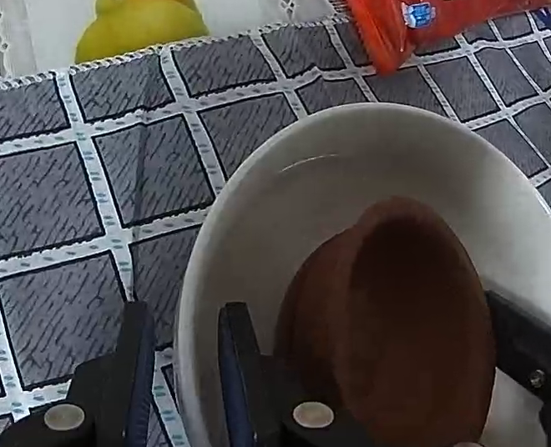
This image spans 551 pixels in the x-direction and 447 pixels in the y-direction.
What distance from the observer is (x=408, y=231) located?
11.9 cm

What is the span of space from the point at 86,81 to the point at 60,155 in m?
0.031

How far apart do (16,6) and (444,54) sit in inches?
8.07

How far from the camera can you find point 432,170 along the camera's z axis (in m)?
0.140

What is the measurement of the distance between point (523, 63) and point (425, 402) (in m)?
0.234

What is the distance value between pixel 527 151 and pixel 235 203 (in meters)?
0.190

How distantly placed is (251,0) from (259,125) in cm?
6.5

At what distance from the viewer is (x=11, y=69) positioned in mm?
158

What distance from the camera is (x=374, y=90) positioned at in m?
0.215

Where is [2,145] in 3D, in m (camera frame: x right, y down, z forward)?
(-0.088, -0.025, 0.149)

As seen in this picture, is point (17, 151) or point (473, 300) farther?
point (17, 151)

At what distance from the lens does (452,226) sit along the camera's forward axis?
5.85 inches

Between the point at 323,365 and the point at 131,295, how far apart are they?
7.3 centimetres

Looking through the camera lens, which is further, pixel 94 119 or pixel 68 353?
pixel 94 119

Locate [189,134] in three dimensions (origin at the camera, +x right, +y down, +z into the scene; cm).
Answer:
(-3.0, -3.1, 17.4)

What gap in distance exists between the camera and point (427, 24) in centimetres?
20.2

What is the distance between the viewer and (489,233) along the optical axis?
0.480ft

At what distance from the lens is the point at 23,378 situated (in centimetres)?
12.8

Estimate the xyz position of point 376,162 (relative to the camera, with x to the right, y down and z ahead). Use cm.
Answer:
(2.7, -1.6, 13.4)

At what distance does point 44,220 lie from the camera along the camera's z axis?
14.6cm

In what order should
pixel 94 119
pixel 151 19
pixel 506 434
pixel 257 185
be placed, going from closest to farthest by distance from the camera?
pixel 257 185 < pixel 506 434 < pixel 94 119 < pixel 151 19

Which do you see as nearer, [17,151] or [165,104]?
[17,151]

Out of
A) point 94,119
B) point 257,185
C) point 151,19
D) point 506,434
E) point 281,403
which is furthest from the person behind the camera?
point 151,19
